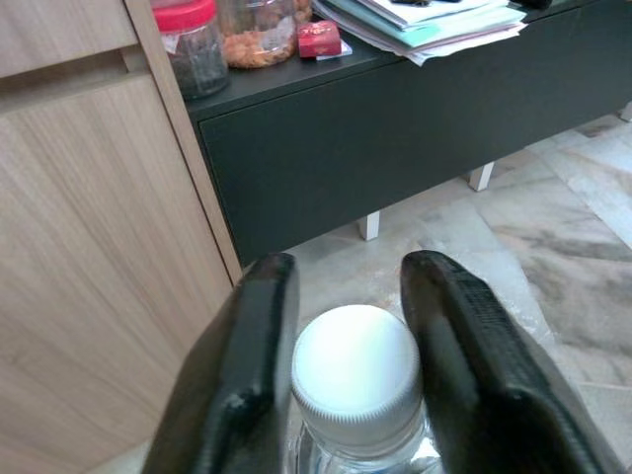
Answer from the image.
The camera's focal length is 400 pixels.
The spot at pixel [342, 286] or the spot at pixel [562, 188], farther from camera?
Answer: spot at pixel [562, 188]
What distance is there between the spot at pixel [342, 49] and the spot at pixel [50, 39]? Report lengths in inches.
Answer: 18.0
Depth check: which is nearer the camera, the spot at pixel [336, 366] or the spot at pixel [490, 15]?
Answer: spot at pixel [336, 366]
I want the depth gap: how far behind the spot at pixel [187, 84] is the spot at pixel [342, 49]? Report lengths in inches.
Answer: 3.8
What's the distance to the spot at pixel [50, 39] from the camera position? Report lengths in inches.
Answer: 10.8
For the log: distance between the spot at pixel [342, 286] and the spot at pixel [187, 84]? Report lengths in inches.
Answer: 24.5
